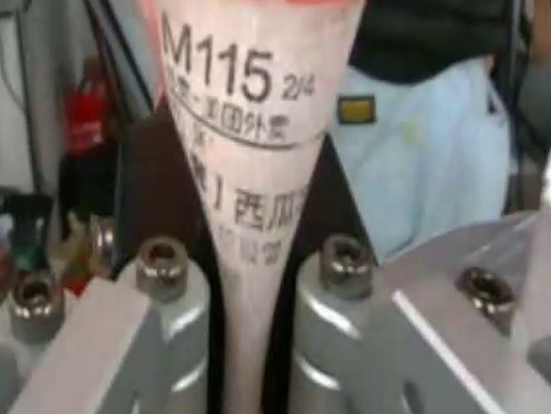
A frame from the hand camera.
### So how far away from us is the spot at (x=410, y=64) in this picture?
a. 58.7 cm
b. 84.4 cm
b.

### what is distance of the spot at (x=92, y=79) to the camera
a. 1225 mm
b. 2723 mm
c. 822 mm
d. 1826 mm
b.

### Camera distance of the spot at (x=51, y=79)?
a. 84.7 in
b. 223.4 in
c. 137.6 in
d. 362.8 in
a.

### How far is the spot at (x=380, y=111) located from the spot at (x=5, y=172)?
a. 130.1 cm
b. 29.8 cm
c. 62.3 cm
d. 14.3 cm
a.

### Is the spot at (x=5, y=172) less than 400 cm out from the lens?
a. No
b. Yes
b.

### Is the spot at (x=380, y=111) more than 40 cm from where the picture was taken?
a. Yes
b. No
a.

